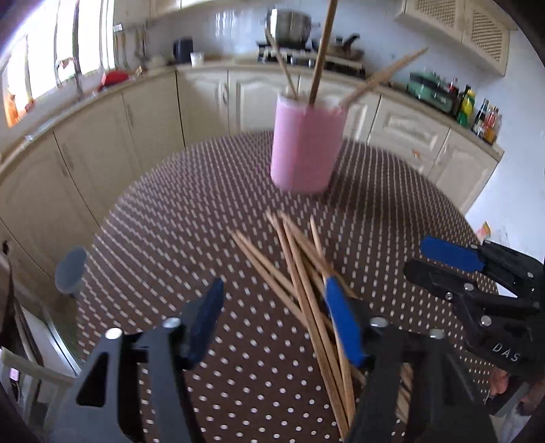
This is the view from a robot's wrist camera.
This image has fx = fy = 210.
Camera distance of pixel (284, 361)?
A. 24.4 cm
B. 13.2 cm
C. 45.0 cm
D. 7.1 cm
B.
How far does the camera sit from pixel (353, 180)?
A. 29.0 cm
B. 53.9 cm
A.
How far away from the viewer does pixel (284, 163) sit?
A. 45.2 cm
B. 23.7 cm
B.
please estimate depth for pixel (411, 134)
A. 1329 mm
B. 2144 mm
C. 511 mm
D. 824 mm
D.
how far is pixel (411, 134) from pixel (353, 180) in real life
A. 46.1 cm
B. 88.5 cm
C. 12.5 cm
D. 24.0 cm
B.
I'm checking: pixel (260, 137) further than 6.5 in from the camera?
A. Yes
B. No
A.
